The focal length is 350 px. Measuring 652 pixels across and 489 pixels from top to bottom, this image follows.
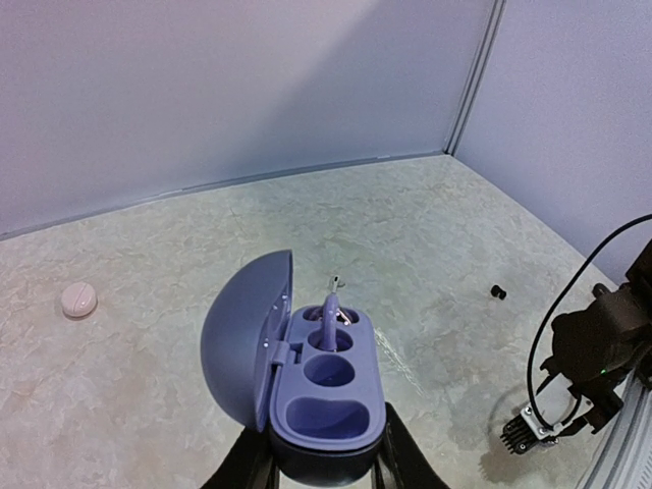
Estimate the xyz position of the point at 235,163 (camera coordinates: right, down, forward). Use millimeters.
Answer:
(-166, -146, 639)

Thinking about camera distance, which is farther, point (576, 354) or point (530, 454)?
point (530, 454)

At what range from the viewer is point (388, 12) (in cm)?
59.3

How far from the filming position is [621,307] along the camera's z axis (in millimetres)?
191

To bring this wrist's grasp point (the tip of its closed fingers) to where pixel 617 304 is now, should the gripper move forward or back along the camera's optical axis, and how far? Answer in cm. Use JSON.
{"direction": "forward", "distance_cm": 10.1}

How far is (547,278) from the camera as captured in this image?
574 mm

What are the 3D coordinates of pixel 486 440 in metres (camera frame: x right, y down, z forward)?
(0.185, 0.227, 0.319)

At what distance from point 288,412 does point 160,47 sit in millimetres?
536

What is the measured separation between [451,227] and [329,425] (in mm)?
623

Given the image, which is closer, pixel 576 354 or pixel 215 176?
pixel 576 354

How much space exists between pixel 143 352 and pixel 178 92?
0.39 meters

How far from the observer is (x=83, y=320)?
345 mm

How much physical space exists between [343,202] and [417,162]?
1.046ft

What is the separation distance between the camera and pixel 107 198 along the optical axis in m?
0.52

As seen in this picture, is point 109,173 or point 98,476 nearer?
point 98,476

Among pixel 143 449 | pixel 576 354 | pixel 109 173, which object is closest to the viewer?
pixel 576 354

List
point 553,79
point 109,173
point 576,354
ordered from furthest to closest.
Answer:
point 553,79 → point 109,173 → point 576,354

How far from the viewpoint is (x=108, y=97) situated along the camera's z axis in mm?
425

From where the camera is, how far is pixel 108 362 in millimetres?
316

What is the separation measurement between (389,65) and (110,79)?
0.56 metres

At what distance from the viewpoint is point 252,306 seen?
78mm

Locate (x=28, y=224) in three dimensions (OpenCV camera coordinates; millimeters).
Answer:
(-507, -27, 447)

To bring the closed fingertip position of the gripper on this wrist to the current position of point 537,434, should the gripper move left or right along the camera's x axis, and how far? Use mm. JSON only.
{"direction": "right", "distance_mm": 194}

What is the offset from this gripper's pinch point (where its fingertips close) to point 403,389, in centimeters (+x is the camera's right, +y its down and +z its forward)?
(9.2, 11.7, 27.1)

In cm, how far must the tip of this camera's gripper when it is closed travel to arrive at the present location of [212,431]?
26.0

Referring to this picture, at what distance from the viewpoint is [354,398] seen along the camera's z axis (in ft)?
0.25

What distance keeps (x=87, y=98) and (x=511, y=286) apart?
74.9cm
